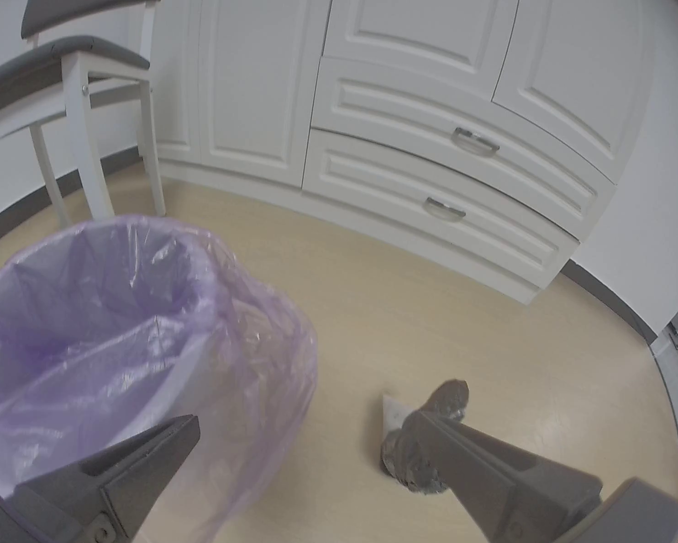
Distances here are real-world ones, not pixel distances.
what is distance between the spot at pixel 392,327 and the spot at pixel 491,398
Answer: 246 millimeters.
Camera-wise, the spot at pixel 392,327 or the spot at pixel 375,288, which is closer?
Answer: The spot at pixel 392,327.
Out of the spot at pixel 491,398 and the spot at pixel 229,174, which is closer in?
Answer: The spot at pixel 491,398.
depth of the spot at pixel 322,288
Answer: 507 millimeters.
